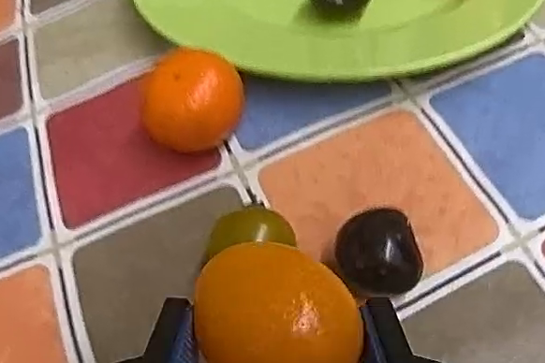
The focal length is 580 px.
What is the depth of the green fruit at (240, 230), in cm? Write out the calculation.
Real size ~ 2.6 cm
Endpoints: (209, 237), (288, 222)
Size in pixels = sqrt((288 - 209)**2 + (237 - 222)**2) = 80 px
Distance from the camera = focal length * real size / size in pixels = 580 * 2.6 / 80 = 18.9 cm
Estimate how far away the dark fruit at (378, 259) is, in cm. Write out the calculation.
Real size ~ 2.7 cm
Endpoints: (361, 213), (391, 295)
Size in pixels = sqrt((391 - 361)**2 + (295 - 213)**2) = 87 px
Distance from the camera = focal length * real size / size in pixels = 580 * 2.7 / 87 = 18.0 cm
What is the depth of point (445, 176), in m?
0.209
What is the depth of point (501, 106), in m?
0.227
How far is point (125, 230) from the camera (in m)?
0.210
